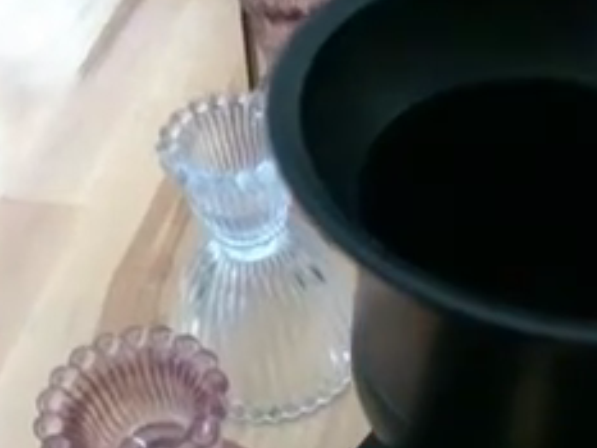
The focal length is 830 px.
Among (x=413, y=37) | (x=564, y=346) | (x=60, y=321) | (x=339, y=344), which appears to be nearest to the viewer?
(x=564, y=346)

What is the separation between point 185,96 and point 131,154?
5.1 centimetres

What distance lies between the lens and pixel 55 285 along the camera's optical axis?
1.223ft

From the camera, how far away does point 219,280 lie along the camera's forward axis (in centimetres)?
24.9

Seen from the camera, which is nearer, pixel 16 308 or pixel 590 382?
pixel 590 382

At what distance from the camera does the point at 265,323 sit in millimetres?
257

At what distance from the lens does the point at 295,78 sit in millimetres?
67

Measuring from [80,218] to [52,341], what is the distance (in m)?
0.07

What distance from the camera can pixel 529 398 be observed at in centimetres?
5.7

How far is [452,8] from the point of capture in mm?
76

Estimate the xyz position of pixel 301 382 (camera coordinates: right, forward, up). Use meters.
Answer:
(0.001, 0.268, -0.052)

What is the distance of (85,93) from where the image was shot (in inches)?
18.40

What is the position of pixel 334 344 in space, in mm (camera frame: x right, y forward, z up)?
(12, 275, -40)

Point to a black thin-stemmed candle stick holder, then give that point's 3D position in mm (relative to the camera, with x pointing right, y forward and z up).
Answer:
(580, 200), at (29, 83, 2)

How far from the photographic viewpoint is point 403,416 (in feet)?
0.22

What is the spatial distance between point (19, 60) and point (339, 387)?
31.6 cm

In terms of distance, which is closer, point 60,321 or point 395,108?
point 395,108
